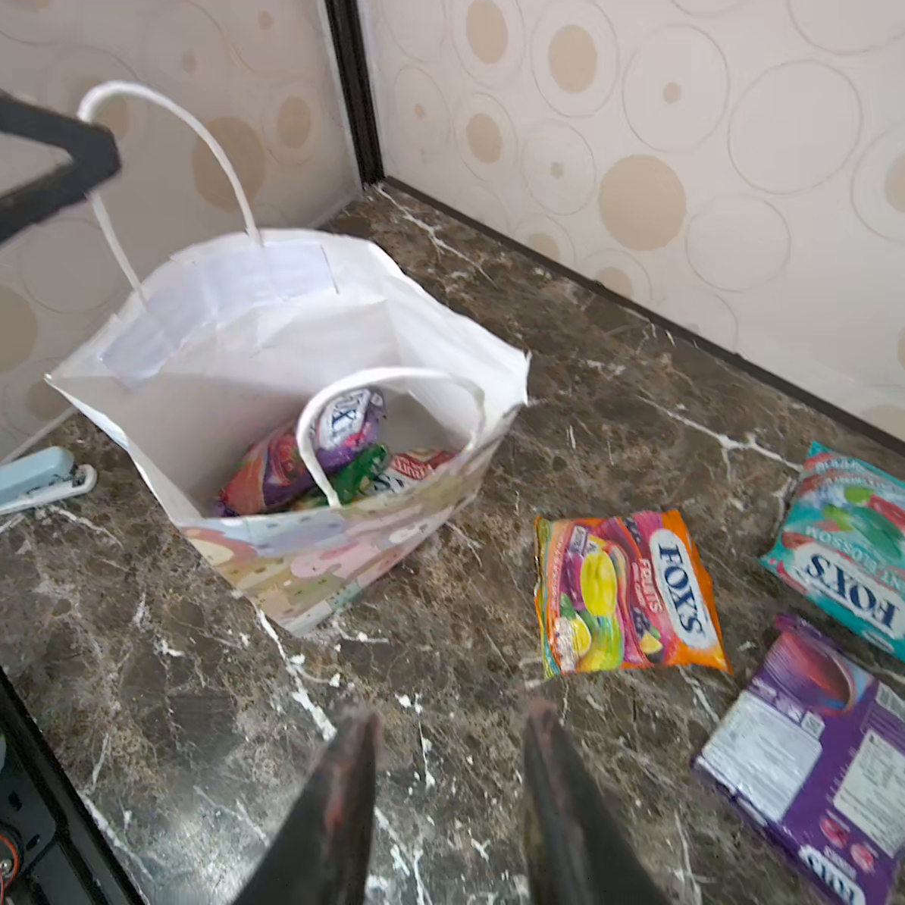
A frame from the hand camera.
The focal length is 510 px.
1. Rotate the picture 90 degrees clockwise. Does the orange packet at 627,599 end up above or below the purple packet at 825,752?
above
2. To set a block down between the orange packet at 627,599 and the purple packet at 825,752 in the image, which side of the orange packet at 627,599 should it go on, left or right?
right
